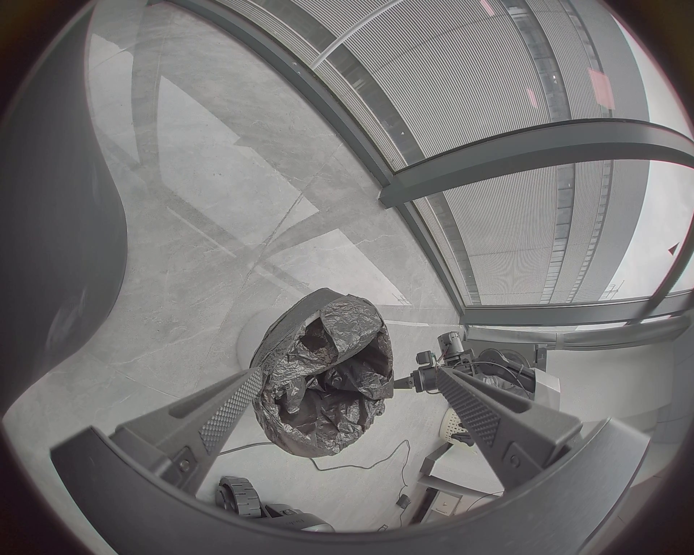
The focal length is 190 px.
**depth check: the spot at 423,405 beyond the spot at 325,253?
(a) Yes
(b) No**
(a)

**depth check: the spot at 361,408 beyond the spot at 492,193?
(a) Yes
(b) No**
(b)

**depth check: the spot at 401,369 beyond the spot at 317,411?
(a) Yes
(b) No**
(a)

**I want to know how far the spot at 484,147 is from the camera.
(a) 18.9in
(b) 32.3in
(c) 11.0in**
(a)

